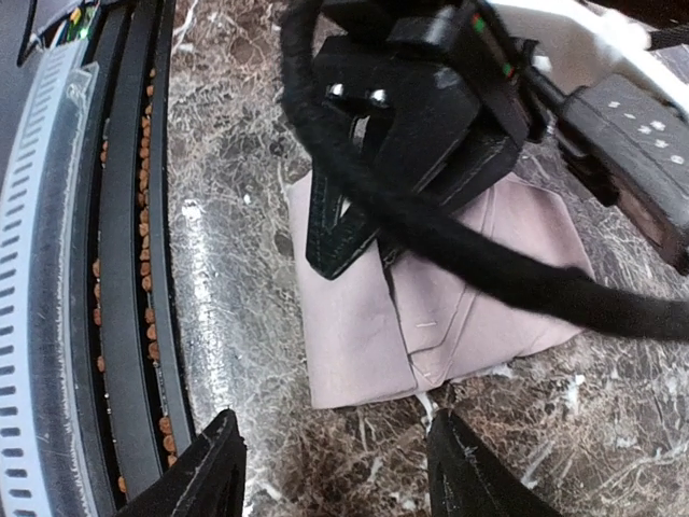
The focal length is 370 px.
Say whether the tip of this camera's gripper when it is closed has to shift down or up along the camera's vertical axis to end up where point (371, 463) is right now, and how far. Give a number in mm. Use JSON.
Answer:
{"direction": "down", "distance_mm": 31}

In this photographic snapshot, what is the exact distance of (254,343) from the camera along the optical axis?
0.493 feet

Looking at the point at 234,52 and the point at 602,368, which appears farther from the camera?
the point at 234,52

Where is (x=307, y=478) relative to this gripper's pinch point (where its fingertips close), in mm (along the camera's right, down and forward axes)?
(-11, 37, 37)

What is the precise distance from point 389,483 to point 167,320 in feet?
0.388

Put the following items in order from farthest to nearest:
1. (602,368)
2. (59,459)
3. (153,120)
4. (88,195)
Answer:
1. (153,120)
2. (88,195)
3. (602,368)
4. (59,459)

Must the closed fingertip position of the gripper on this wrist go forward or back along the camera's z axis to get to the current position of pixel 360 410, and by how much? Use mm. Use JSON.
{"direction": "forward", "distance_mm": 48}

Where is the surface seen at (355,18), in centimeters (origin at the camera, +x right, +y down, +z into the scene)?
(0.7, -7.7, 10.1)

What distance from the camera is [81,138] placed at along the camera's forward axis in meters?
0.186

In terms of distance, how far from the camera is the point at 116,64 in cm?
21.6

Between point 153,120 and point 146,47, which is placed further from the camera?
point 146,47

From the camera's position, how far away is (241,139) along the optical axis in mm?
188

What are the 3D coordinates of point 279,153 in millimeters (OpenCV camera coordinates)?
(-29, -54, 185)

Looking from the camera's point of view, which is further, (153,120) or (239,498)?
(153,120)

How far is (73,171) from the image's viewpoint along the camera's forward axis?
177 millimetres

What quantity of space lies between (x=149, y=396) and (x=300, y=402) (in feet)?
0.222

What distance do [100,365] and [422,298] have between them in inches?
5.88

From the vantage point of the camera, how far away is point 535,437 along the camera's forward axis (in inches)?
5.33

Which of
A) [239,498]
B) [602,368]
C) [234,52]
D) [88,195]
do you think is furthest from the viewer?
[234,52]

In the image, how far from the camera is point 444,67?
88mm

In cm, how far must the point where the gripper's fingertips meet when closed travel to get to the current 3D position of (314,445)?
4.9

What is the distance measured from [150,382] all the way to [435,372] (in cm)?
12.2

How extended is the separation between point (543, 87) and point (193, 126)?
17.7cm

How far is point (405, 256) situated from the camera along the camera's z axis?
15.2 centimetres

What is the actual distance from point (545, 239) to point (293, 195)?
0.125 meters

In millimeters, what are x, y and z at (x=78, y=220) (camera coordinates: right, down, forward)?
(-140, -21, 167)

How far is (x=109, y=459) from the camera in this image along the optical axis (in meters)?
0.128
